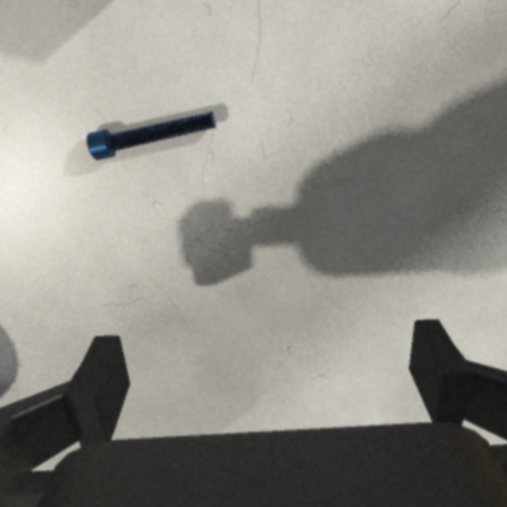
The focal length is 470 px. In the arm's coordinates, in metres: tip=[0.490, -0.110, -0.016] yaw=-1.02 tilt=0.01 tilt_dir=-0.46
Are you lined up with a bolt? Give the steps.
Bolt: pixel (146, 135)
Spot straight below the gripper: (265, 284)
Error right in the image: about -0.036 m
Error up in the image: about 0.062 m
Image right, in the arm's axes = (cos(yaw), sin(yaw)) = (cos(-1.02), sin(-1.02)) = (0.523, -0.852)
Image up, in the arm's axes = (-sin(yaw), cos(yaw)) = (0.852, 0.523)
Move = error right * image right + error up * image up = -0.036 * (0.523, -0.852) + 0.062 * (0.852, 0.523) = (0.034, 0.063) m
New position = tip + move = (0.490, -0.110) + (0.034, 0.063) = (0.524, -0.047) m
Distance to move = sqrt(0.034^2 + 0.063^2) = 0.072 m
Lined up (within 0.02 m)? 0.072 >= 0.02, so no
